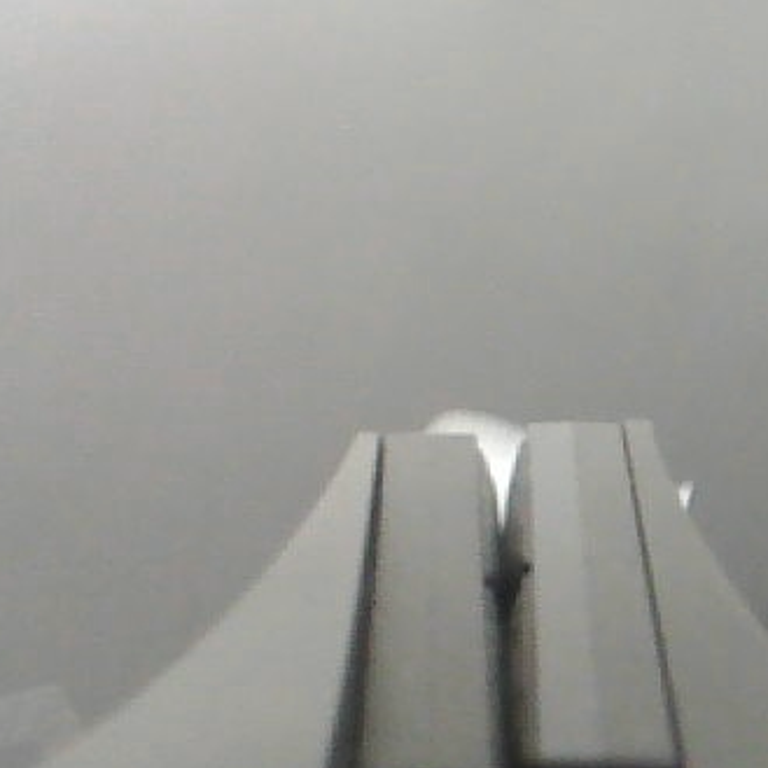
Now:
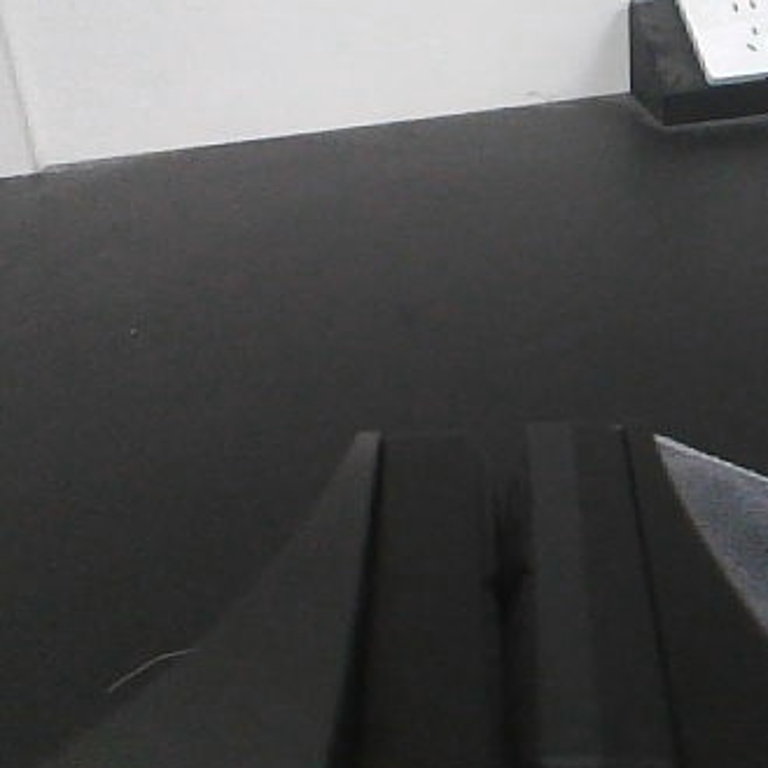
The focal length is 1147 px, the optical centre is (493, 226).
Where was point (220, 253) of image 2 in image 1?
[27, 124]
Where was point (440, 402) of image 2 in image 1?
[278, 357]
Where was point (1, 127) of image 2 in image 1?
out of view
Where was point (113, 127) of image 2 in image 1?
out of view
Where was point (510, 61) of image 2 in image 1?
out of view
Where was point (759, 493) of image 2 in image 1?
hidden
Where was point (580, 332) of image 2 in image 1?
[426, 257]
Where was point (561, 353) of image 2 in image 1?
[406, 287]
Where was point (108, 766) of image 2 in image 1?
on the gripper
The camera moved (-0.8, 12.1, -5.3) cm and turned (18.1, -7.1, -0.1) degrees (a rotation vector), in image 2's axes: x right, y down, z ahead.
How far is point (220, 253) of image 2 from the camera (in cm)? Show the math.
Match in image 1: (27, 124)
Lens distortion: small
Without the rotation = (27, 124) rotated by (-18.1, 7.1, 0.1) degrees = (178, 488)
Parallax in y = 488 - 253 = 235 px
Pixels from centre = 488 - 226 = 262 px
Depth = (focal length × move down - pixels from centre × move ahead) / parallax = (1147 × 12.1 - 262 × (-5.3)) / 235 = (13878.7 - (-1388.6)) / 235 = 15267.3 / 235 = 65.0 cm
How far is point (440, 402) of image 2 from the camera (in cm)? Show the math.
Match in image 1: (278, 357)
Lens distortion: small
Without the rotation = (278, 357) rotated by (-18.1, 7.1, 0.1) degrees = (410, 746)
Parallax in y = 746 - 402 = 344 px
Pixels from centre = 746 - 226 = 520 px
Depth = (focal length × move down - pixels from centre × move ahead) / parallax = (1147 × 12.1 - 520 × (-5.3)) / 344 = (13878.7 - (-2756)) / 344 = 16634.7 / 344 = 48.4 cm
